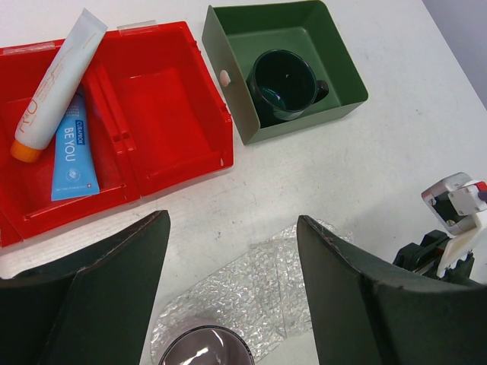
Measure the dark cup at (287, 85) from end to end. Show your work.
Physical span ≈ 9.1 cm
Opposite edges: (275, 49), (298, 116)
Apparent span = sqrt((298 - 275)^2 + (116 - 49)^2) = 71 px
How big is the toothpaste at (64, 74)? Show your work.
Physical span ≈ 17.1 cm
Opposite edges: (19, 160), (95, 16)
Apparent span = sqrt((95 - 19)^2 + (160 - 16)^2) = 163 px
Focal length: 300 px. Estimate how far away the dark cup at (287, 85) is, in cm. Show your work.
Depth = focal length * physical span / apparent span = 300 * 9.1 / 71 = 38.5 cm
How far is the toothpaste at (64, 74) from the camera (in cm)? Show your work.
Depth = focal length * physical span / apparent span = 300 * 17.1 / 163 = 31.5 cm
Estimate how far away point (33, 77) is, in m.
0.33
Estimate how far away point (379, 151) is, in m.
0.50
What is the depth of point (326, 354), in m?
0.10
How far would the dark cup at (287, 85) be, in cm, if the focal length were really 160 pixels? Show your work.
Depth = focal length * physical span / apparent span = 160 * 9.1 / 71 = 20.5 cm
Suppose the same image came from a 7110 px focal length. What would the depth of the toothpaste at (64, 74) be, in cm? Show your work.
Depth = focal length * physical span / apparent span = 7110 * 17.1 / 163 = 745.9 cm
